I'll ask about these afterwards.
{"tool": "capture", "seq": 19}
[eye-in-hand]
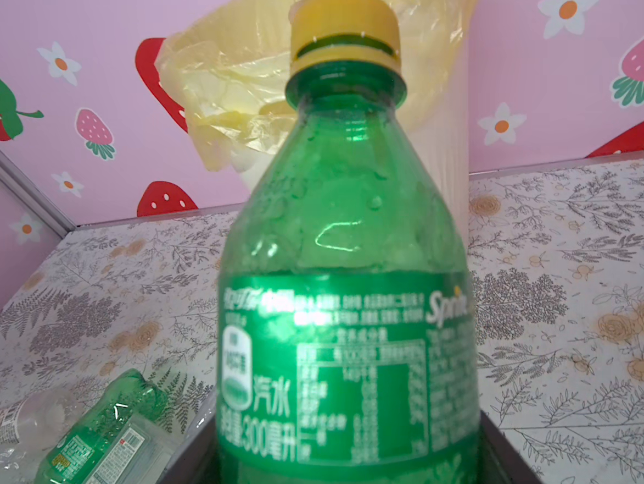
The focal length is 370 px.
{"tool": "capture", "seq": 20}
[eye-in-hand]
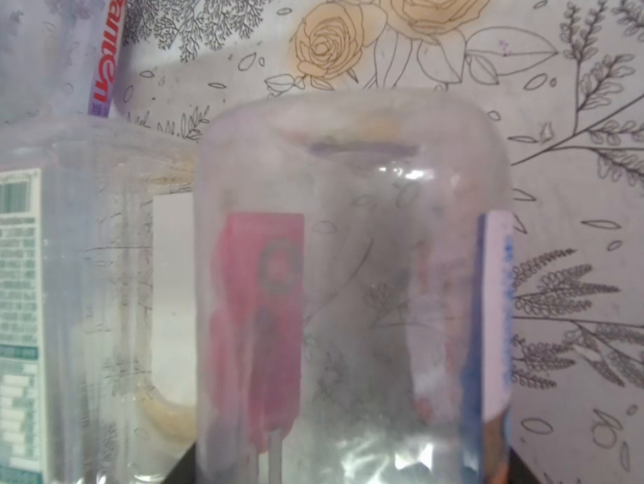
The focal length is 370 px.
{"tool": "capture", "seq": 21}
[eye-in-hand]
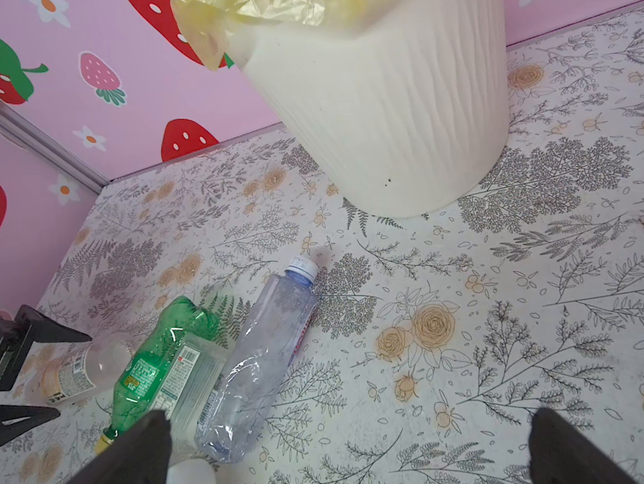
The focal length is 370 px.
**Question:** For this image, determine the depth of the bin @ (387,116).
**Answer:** about 11.2 in

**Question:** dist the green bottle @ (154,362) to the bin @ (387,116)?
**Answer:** about 13.0 in

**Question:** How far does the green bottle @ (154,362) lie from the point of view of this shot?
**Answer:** about 16.0 in

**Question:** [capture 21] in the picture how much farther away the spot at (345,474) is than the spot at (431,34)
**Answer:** about 2.8 in

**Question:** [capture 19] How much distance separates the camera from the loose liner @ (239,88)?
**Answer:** about 9.3 in

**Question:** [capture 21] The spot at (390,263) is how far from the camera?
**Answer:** about 15.2 in

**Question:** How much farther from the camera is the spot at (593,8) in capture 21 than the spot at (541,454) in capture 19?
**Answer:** 5.0 in

